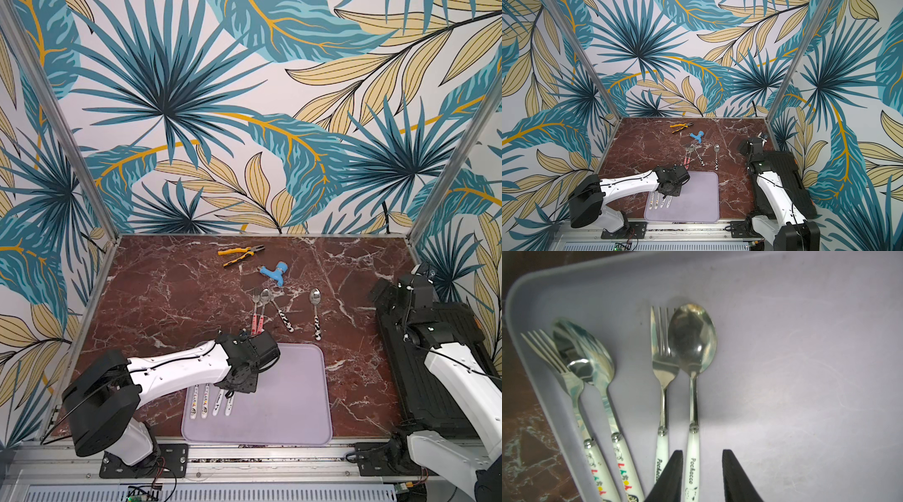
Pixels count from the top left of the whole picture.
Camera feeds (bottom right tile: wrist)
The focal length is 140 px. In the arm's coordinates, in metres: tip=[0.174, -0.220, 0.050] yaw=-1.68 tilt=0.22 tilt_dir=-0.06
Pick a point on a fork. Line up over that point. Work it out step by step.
Fork: at (662, 368)
Going straight down, the gripper lands at: (702, 423)
Error right in the image ≈ -0.034 m
Error up in the image ≈ 0.049 m
Image right, in the arm's axes = (cos(yaw), sin(yaw)) = (cos(-1.68), sin(-1.68)) = (-0.109, -0.994)
Image up, in the arm's axes = (-sin(yaw), cos(yaw)) = (0.994, -0.109)
Move = error right * image right + error up * image up = -0.034 * (-0.109, -0.994) + 0.049 * (0.994, -0.109) = (0.052, 0.028) m
New position = tip + move = (0.174, -0.220) + (0.052, 0.028) = (0.226, -0.192) m
Length of the move = sqrt(0.052^2 + 0.028^2) = 0.059 m
Already lined up (within 0.02 m)? 0.059 >= 0.02, so no
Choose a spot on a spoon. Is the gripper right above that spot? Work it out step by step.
Spoon: at (692, 338)
Going straight down, the gripper lands at: (702, 423)
Error right in the image ≈ -0.007 m
Error up in the image ≈ 0.072 m
Image right, in the arm's axes = (cos(yaw), sin(yaw)) = (cos(-1.68), sin(-1.68)) = (-0.109, -0.994)
Image up, in the arm's axes = (-sin(yaw), cos(yaw)) = (0.994, -0.109)
Move = error right * image right + error up * image up = -0.007 * (-0.109, -0.994) + 0.072 * (0.994, -0.109) = (0.072, -0.001) m
New position = tip + move = (0.174, -0.220) + (0.072, -0.001) = (0.246, -0.221) m
Length of the move = sqrt(0.072^2 + (-0.001)^2) = 0.072 m
Lined up (within 0.02 m)? 0.072 >= 0.02, so no
